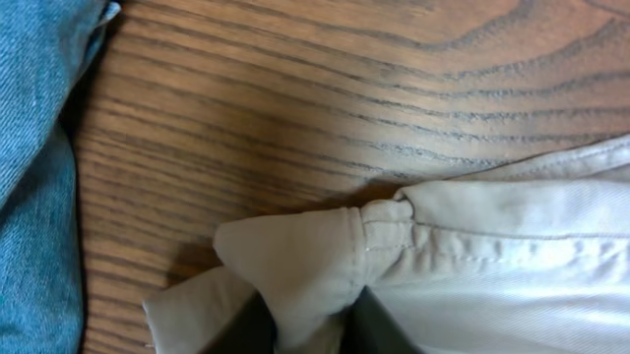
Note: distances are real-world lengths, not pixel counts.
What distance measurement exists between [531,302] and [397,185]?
2.44 inches

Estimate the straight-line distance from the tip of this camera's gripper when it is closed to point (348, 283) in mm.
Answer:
12

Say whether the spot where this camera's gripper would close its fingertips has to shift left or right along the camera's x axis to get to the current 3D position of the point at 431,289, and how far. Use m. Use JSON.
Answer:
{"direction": "right", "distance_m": 0.041}

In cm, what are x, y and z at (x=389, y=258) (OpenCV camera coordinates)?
(2.5, 2.7, 10.8)

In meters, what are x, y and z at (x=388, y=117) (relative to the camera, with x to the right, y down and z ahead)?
(0.025, -0.021, 0.112)

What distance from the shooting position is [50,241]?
0.105 metres

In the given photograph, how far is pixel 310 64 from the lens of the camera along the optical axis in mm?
113

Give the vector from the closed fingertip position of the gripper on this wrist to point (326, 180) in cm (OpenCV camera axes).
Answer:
(0.5, -3.3, 1.8)

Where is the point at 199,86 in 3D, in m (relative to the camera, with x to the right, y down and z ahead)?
(-0.042, -0.033, 0.114)

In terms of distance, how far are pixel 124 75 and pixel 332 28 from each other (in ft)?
0.253

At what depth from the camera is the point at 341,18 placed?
0.112 meters

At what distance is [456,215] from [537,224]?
2.7 cm

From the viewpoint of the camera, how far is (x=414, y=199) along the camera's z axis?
0.110m

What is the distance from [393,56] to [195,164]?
8.0 cm

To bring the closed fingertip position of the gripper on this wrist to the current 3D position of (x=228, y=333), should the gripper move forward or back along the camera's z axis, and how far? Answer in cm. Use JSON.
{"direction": "back", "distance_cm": 3.5}

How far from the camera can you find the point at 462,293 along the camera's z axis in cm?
11.0

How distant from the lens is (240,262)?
0.106 meters

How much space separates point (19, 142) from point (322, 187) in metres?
0.090

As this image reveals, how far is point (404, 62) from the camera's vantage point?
11.1 centimetres

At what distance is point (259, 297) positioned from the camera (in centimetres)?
7.6

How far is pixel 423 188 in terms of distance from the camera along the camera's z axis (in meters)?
0.110

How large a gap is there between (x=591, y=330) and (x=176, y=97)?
0.167 meters
